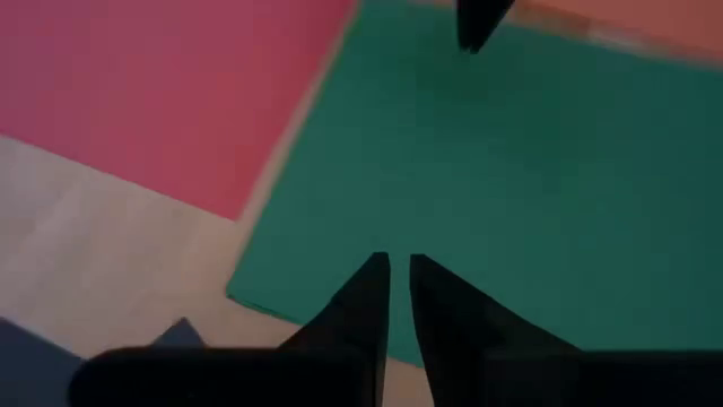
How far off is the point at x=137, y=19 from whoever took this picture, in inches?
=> 10.3
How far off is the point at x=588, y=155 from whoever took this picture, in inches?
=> 8.5
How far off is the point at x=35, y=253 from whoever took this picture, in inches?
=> 7.9
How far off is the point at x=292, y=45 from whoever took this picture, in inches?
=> 9.7
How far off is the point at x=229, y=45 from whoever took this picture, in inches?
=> 9.8
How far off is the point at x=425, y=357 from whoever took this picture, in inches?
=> 3.3
